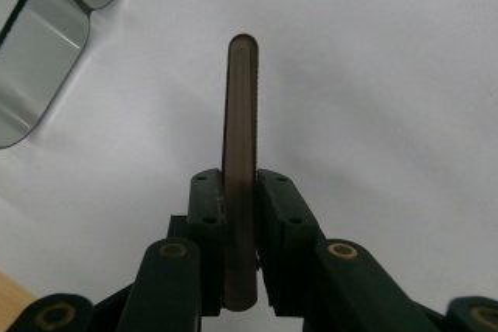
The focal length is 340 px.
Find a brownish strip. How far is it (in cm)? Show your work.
Position in the image: (239, 151)
Endpoints: (239, 36), (239, 311)
Apparent size = 311 − 36 = 275 px
True size ≈ 6.9 cm
Depth = focal length × true size ÷ apparent size = 340 × 6.9 ÷ 275 = 8.5 cm
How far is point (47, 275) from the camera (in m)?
0.148
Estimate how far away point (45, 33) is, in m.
0.105
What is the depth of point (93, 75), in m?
0.135
